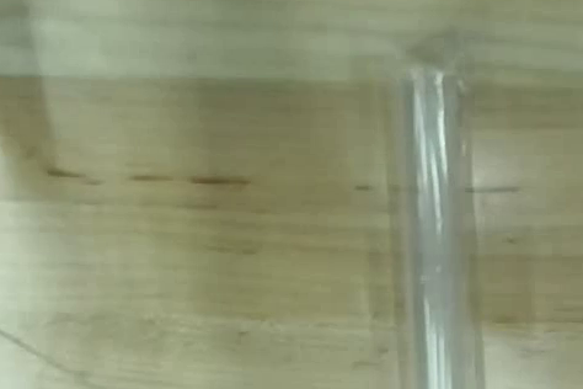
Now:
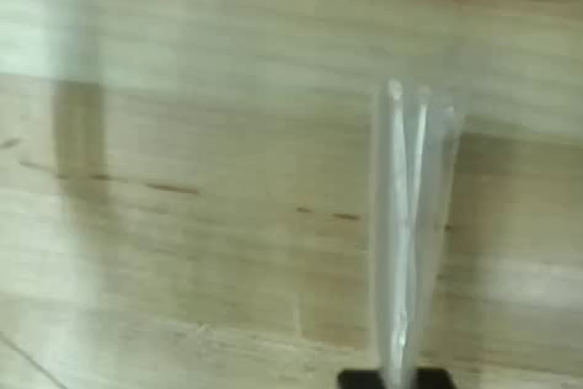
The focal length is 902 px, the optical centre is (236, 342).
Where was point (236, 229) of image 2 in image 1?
[292, 216]
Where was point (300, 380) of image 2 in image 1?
[376, 363]
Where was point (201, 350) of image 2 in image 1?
[266, 346]
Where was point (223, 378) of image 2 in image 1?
[292, 371]
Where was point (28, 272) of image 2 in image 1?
[70, 289]
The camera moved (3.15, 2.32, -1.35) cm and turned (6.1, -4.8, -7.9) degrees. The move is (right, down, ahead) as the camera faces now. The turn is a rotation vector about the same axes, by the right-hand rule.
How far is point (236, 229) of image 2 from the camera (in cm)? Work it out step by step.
In image 1: (292, 216)
Lens distortion: small
With the camera's turn undone = (292, 216) rotated by (-6.1, 4.8, 7.9) degrees = (378, 326)
Shift in x = 378 − 236 = 142 px
Pixels from centre = 378 − 236 = 142 px
Depth = (focal length × move right − pixels from centre × move ahead) ÷ shift = (902 × 3.15 − 142 × (-1.35)) ÷ 142 = (2841.3 − (-191.7)) ÷ 142 = 3033 ÷ 142 = 21.4 cm
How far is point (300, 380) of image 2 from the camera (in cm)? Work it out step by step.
In image 1: (376, 363)
Lens distortion: small
With the camera's turn undone = (376, 363) rotated by (-6.1, 4.8, 7.9) degrees = (445, 486)
Shift in x = 445 − 300 = 145 px
Pixels from centre = 445 − 236 = 209 px
Depth = (focal length × move right − pixels from centre × move ahead) ÷ shift = (902 × 3.15 − 209 × (-1.35)) ÷ 145 = (2841.3 − (-282.15)) ÷ 145 = 3123.45 ÷ 145 = 21.5 cm
